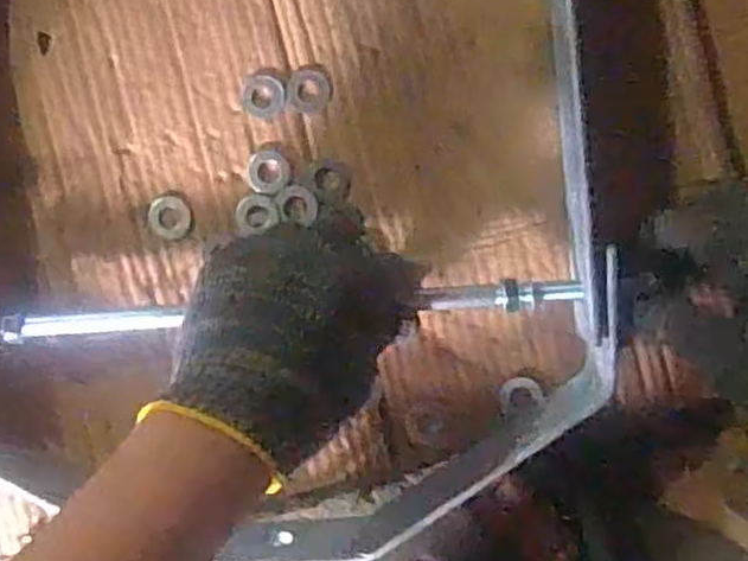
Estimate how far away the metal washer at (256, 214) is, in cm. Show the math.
Endpoints: (234, 215), (279, 215)
Actual size ≈ 2.6 cm
Size in pixels = 279 - 234 = 45 px
Focal length ≈ 800 px
Distance = focal length * actual size / size in pixels = 800 * 2.6 / 45 = 46.2 cm
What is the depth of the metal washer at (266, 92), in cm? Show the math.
Endpoints: (263, 71), (263, 119)
Actual size ≈ 2.8 cm
Size in pixels = 119 - 71 = 48 px
Distance = focal length * actual size / size in pixels = 800 * 2.8 / 48 = 46.7 cm
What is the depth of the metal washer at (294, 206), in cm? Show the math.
Endpoints: (275, 203), (318, 203)
Actual size ≈ 2.5 cm
Size in pixels = 318 - 275 = 43 px
Distance = focal length * actual size / size in pixels = 800 * 2.5 / 43 = 46.5 cm
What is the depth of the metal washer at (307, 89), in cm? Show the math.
Endpoints: (309, 65), (309, 114)
Actual size ≈ 2.8 cm
Size in pixels = 114 - 65 = 49 px
Distance = focal length * actual size / size in pixels = 800 * 2.8 / 49 = 45.7 cm
